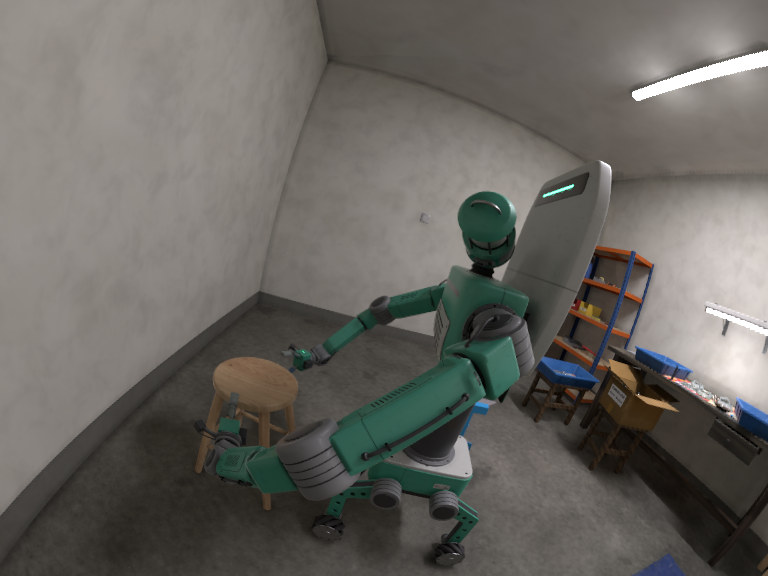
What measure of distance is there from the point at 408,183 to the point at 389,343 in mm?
1550

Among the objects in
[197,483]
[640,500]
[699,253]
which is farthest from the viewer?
[699,253]

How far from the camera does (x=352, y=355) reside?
2333 mm

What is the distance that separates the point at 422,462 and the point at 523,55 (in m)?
2.489

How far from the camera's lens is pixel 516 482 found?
48.58 inches

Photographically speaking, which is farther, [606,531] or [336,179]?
[336,179]

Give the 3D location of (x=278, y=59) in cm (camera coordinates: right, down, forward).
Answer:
(-67.1, -145.4, 140.7)

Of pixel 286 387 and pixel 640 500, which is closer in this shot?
pixel 286 387

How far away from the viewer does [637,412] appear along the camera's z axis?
1.232m

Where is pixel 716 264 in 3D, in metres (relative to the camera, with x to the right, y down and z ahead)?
(2.812, -0.199, 1.346)

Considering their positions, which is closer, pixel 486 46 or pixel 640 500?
pixel 640 500

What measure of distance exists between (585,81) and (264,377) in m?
2.689

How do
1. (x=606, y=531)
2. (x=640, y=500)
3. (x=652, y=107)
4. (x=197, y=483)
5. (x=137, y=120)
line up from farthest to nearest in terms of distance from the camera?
1. (x=652, y=107)
2. (x=640, y=500)
3. (x=606, y=531)
4. (x=197, y=483)
5. (x=137, y=120)

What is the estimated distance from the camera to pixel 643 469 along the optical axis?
1.338 meters

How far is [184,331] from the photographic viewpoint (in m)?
1.397

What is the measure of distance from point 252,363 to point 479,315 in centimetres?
80.0

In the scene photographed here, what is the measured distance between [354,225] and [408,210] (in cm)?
53.4

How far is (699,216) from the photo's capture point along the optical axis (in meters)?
1.547

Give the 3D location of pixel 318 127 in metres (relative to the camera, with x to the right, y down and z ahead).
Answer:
(-0.630, -1.543, 2.515)

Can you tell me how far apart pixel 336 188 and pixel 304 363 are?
6.517 ft

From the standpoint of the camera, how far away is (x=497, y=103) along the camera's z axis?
7.805 ft

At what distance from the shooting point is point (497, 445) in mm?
1561

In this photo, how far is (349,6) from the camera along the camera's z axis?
4.747 ft
